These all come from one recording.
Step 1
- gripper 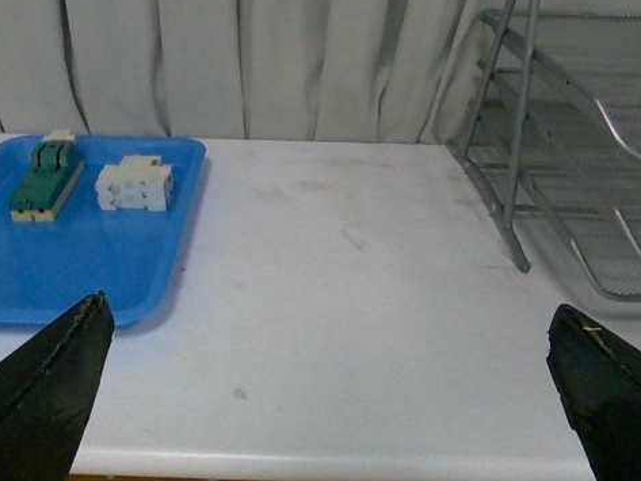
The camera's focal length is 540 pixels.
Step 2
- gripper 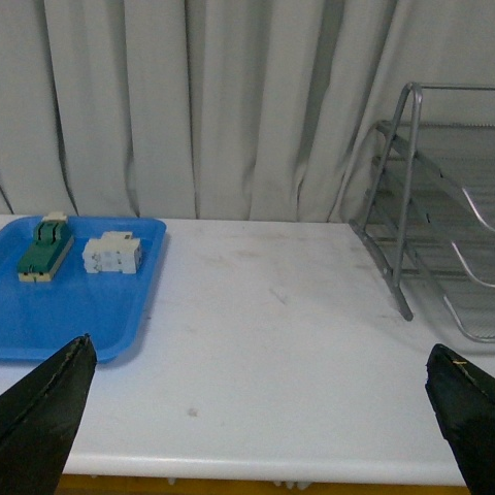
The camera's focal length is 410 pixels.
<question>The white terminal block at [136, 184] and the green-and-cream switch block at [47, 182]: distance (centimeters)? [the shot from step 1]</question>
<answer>Looks like 10.3 cm.</answer>
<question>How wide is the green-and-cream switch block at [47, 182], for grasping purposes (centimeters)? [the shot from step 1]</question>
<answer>I'd say 5.4 cm.</answer>
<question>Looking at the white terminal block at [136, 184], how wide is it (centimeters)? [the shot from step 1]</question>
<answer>Looks like 8.3 cm.</answer>
